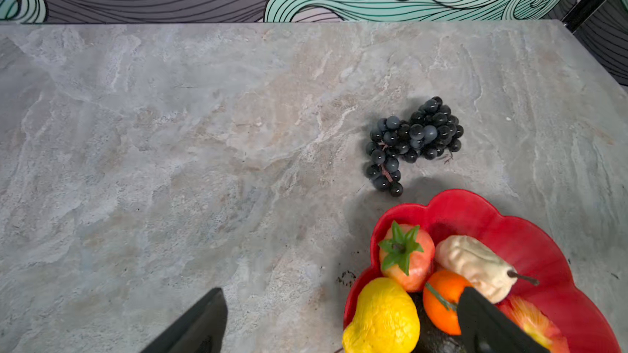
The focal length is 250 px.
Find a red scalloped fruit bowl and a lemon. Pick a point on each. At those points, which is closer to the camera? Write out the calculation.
Red scalloped fruit bowl: at (458, 212), depth ~ 29.2 cm
Lemon: at (382, 332), depth ~ 19.0 cm
Depths: 19.0 < 29.2
Closer to the camera: lemon
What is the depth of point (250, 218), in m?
0.29
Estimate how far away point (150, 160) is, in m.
0.31
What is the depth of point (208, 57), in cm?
40.0
